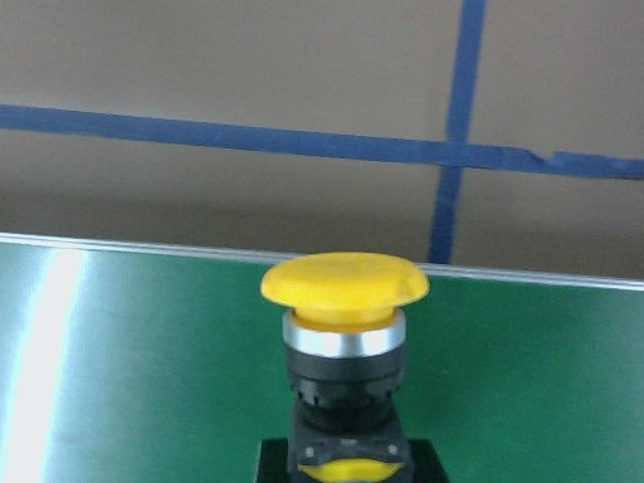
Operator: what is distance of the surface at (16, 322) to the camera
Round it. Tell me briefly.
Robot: Maybe 18 centimeters.
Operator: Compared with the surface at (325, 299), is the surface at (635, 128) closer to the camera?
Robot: No.
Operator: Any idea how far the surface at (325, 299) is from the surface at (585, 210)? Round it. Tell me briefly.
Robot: About 17 centimeters.
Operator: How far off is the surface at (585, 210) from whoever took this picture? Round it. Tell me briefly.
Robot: The surface at (585, 210) sits about 26 centimeters away.
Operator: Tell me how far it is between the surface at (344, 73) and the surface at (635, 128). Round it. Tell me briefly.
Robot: roughly 13 centimeters
